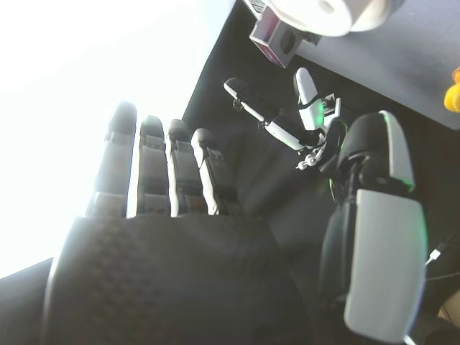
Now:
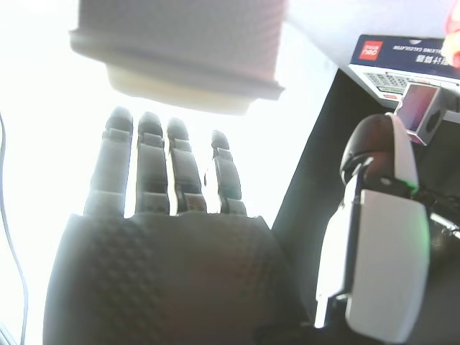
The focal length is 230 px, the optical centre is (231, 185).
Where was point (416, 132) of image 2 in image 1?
[268, 44]
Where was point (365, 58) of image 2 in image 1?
out of view
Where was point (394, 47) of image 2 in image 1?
out of view
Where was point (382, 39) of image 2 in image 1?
out of view
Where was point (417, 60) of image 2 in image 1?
out of view
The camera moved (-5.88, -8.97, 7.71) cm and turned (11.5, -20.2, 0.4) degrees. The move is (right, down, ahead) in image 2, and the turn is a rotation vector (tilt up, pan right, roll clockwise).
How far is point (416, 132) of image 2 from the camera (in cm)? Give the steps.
In image 1: (268, 44)
Lens distortion: too large to triangulate
Estimated depth ≈ 30.3 cm
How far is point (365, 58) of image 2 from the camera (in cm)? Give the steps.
In image 1: out of view, so can't triangulate
Estimated depth ≈ 31.4 cm
